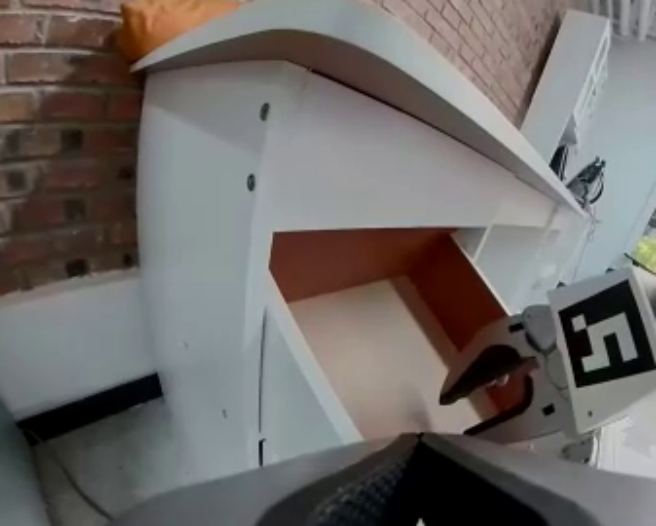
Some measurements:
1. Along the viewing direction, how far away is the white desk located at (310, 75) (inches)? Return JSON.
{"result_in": 4.8}
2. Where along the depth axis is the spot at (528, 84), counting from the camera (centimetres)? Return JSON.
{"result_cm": 137.5}
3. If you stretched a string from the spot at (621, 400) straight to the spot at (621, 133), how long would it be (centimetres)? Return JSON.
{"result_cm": 316.6}
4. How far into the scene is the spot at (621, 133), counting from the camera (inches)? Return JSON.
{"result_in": 66.9}
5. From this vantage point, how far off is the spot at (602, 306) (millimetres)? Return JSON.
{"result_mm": 118}
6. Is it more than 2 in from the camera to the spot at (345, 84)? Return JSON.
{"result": true}
